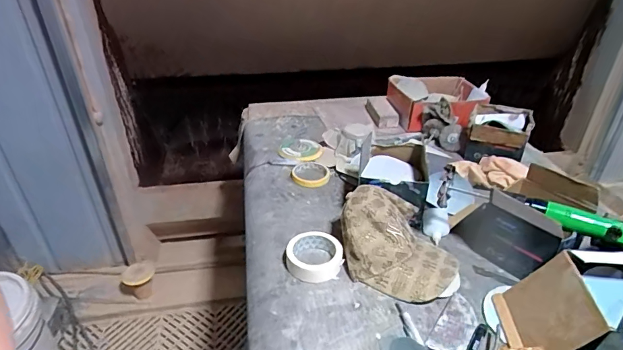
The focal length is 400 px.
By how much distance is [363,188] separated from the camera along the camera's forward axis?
746 mm

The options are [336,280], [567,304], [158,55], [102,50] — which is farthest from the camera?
[158,55]

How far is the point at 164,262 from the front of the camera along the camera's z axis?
1.80 m

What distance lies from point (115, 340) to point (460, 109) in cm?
142.6

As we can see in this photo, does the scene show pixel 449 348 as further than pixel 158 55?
No

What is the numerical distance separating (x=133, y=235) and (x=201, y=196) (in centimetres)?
32.4

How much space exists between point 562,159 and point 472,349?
1665mm

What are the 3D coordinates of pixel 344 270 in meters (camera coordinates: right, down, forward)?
(0.060, 0.172, 0.719)

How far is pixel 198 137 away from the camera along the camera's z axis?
6.074 feet

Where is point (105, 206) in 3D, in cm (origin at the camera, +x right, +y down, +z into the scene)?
(-79.1, 12.0, 154.2)

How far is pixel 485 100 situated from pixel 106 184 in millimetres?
1331

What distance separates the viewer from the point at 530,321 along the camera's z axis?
617mm

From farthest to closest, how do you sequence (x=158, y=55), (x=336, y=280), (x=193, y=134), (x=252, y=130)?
(x=193, y=134) → (x=158, y=55) → (x=252, y=130) → (x=336, y=280)

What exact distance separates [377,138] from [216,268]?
38.61 inches

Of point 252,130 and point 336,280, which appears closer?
point 336,280

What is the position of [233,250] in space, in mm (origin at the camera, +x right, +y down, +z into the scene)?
(-345, 336, 1779)

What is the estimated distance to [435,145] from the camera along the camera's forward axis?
1116mm

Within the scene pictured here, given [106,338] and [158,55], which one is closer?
[106,338]

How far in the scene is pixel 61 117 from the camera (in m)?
1.34

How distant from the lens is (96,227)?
1579 millimetres

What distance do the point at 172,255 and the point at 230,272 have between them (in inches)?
12.04

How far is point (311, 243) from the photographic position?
76.2cm

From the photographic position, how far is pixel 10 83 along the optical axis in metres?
1.27
